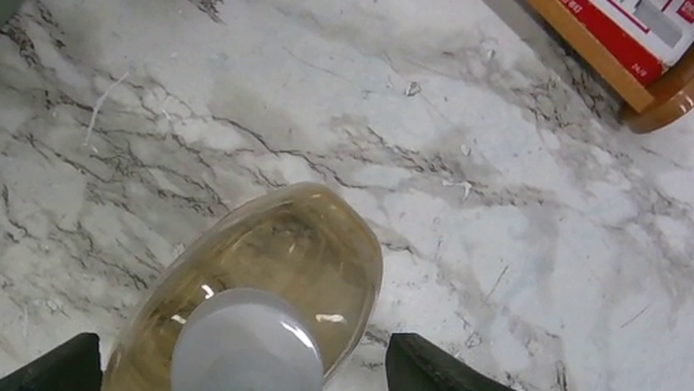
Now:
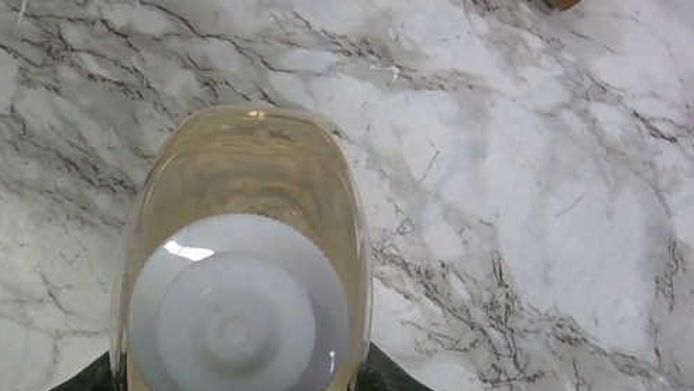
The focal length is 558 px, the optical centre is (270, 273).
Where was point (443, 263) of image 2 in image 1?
[509, 374]
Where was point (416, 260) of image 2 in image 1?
[483, 372]
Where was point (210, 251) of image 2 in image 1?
moved
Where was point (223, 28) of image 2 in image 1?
[296, 144]
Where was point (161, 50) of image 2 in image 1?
[233, 165]
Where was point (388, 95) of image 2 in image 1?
[460, 210]
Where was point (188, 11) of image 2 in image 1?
[261, 127]
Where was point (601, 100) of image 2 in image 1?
[667, 214]
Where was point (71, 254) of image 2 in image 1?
hidden
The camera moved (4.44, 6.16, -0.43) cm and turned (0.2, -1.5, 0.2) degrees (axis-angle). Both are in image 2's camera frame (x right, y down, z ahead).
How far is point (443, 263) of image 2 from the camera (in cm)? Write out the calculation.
Same point in image 1: (509, 374)
Lens distortion: small
Without the rotation = (509, 374) rotated by (-0.2, 1.5, -0.2) degrees = (527, 376)
Parallax in y = 376 - 263 = 113 px
Pixels from centre = 376 - 273 = 103 px
Depth = (focal length × move down - pixels from centre × move ahead) / parallax = (558 × 6.16 - 103 × (-0.43)) / 113 = (3437.28 - (-44.29)) / 113 = 3481.57 / 113 = 30.8 cm
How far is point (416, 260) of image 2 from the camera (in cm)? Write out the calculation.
Same point in image 1: (483, 372)
Lens distortion: small
Without the rotation = (483, 372) rotated by (-0.2, 1.5, -0.2) degrees = (500, 374)
Parallax in y = 374 - 260 = 114 px
Pixels from centre = 374 - 273 = 101 px
Depth = (focal length × move down - pixels from centre × move ahead) / parallax = (558 × 6.16 - 101 × (-0.43)) / 114 = (3437.28 - (-43.43)) / 114 = 3480.71 / 114 = 30.5 cm
